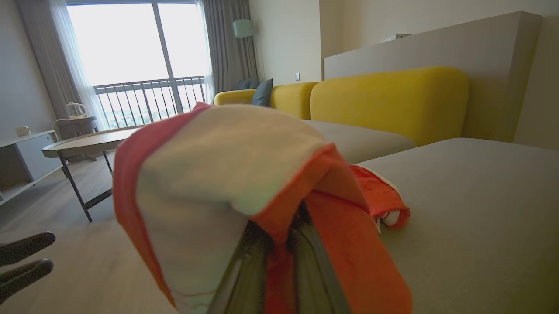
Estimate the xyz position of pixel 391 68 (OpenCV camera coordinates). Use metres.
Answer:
(0.756, -0.594, 1.454)

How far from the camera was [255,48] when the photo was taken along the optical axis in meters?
3.58

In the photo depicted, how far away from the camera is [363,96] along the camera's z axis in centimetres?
133.6

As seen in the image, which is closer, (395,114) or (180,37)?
(395,114)

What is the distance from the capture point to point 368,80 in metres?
1.29

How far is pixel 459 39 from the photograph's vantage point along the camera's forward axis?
1.04 meters

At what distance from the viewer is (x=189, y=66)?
11.364 ft

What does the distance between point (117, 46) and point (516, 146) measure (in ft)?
13.61

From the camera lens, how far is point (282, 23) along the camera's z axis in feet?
8.83

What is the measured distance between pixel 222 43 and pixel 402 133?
10.516 ft

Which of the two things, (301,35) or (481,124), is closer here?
(481,124)

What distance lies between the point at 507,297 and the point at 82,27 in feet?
14.16

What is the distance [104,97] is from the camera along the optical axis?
3065 millimetres

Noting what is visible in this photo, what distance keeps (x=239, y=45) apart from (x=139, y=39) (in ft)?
4.78

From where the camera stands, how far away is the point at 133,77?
316.8cm

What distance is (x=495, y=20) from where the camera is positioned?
2.921ft

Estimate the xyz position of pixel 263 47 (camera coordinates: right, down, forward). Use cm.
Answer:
(-24.8, -166.7, 330.9)

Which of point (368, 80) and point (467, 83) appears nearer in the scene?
point (467, 83)

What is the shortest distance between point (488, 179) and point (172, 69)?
12.698 ft

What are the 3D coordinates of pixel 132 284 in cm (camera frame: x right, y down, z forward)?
(-57.4, 50.0, 81.8)

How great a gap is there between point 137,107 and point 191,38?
135.7 cm

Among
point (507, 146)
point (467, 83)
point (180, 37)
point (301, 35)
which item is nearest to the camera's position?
point (507, 146)

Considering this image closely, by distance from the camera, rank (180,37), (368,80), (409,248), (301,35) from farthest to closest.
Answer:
(180,37), (301,35), (368,80), (409,248)
